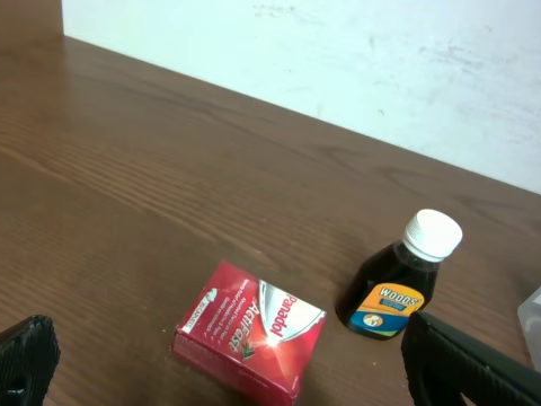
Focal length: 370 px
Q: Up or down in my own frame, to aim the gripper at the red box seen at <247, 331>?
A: down
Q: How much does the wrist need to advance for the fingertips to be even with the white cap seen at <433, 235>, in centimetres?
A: 12.8 cm
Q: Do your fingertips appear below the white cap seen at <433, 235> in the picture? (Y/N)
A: Y
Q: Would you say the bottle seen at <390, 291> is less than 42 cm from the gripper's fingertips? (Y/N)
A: Y
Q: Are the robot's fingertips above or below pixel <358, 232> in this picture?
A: below
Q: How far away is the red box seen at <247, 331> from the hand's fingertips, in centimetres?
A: 15.5 cm
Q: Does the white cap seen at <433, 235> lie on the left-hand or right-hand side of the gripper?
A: right
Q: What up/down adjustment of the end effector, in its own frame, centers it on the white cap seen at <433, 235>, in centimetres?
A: 4.7 cm down
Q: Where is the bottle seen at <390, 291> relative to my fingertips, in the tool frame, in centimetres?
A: 12.1 cm right, then 9.8 cm down, then 13.5 cm forward
